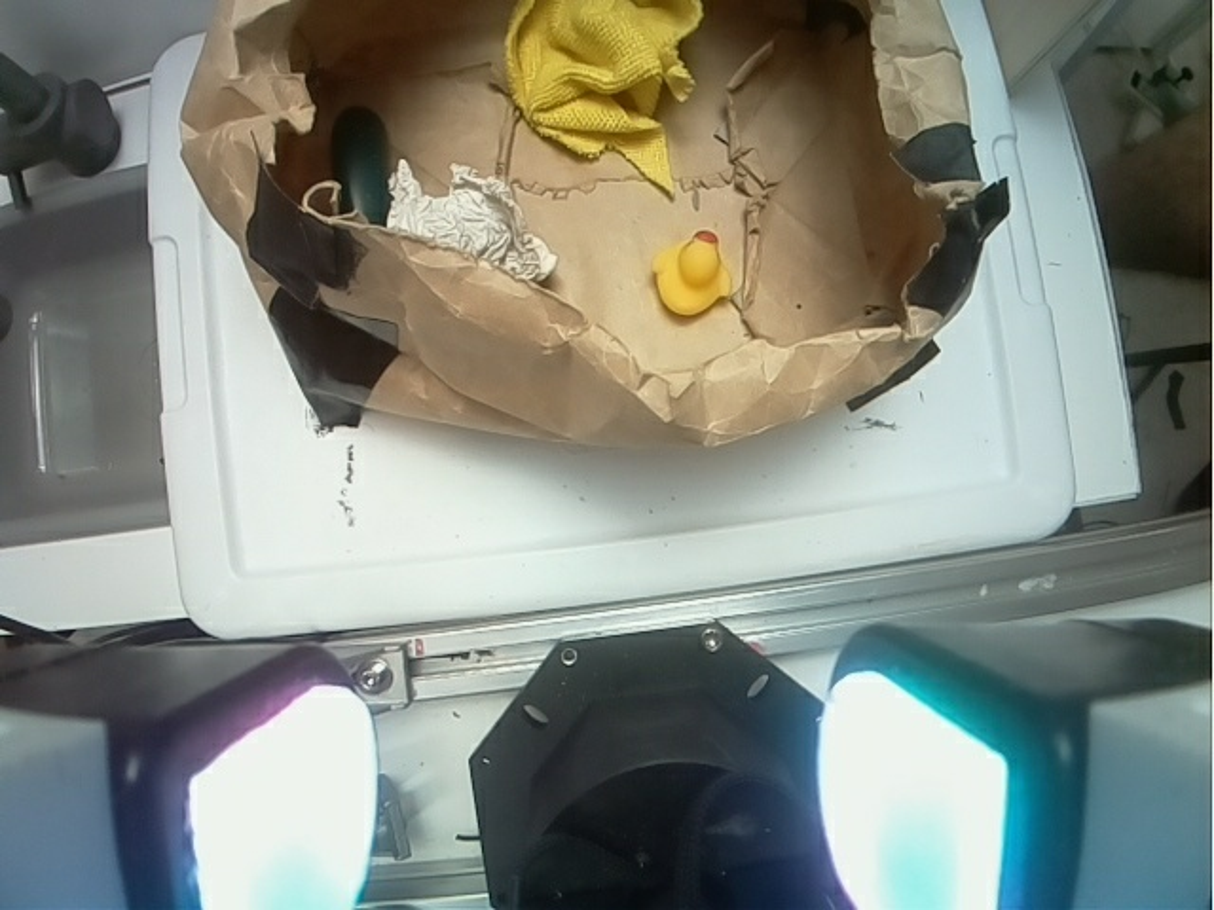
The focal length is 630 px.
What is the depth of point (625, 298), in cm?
28.7
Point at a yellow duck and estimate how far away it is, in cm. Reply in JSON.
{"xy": [689, 270], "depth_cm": 26.3}
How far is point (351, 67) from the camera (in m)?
0.28
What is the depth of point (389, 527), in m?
0.28
